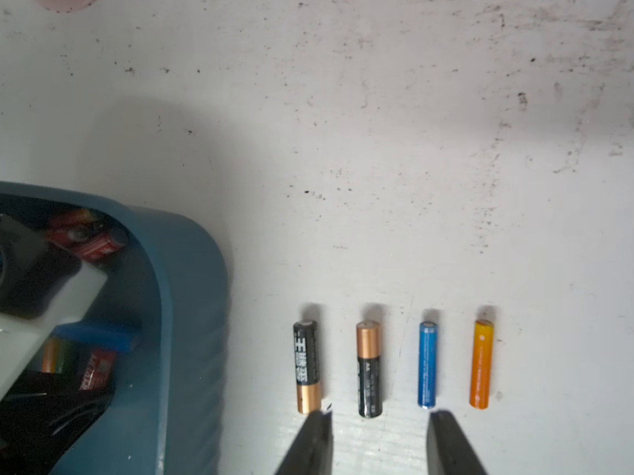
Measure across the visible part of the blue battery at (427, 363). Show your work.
True size: about 4.5 cm
Opposite edges: (426, 408), (428, 321)
Apparent size = sqrt((428 - 426)^2 + (408 - 321)^2) = 87 px
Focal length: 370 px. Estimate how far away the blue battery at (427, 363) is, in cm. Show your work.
Distance = focal length * true size / apparent size = 370 * 4.5 / 87 = 19.1 cm
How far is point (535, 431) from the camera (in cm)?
20.1
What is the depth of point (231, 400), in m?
0.24
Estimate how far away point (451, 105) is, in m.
0.20
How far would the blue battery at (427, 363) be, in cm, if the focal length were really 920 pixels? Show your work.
Distance = focal length * true size / apparent size = 920 * 4.5 / 87 = 47.6 cm
